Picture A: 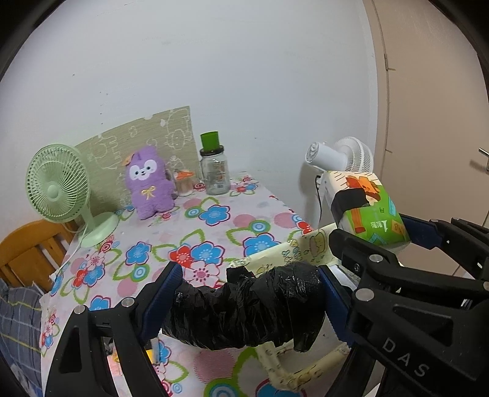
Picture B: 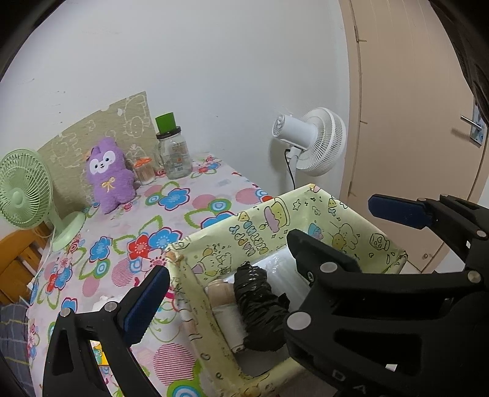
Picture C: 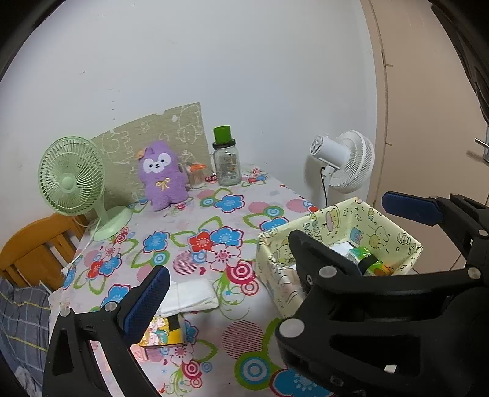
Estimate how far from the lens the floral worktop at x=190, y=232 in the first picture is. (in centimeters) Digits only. 43.2
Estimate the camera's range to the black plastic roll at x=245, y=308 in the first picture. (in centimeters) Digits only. 9.5
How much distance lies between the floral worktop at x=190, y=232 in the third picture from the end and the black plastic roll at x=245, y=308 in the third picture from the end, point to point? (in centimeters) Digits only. 36.1
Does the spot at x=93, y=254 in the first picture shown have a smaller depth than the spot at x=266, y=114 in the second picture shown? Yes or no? yes
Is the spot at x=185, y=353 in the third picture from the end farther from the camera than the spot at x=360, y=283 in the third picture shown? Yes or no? yes
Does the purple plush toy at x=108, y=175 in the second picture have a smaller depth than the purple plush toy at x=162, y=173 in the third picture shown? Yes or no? yes
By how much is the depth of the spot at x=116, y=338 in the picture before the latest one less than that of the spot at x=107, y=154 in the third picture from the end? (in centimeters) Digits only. 43.2
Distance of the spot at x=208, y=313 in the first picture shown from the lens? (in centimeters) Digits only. 9.7
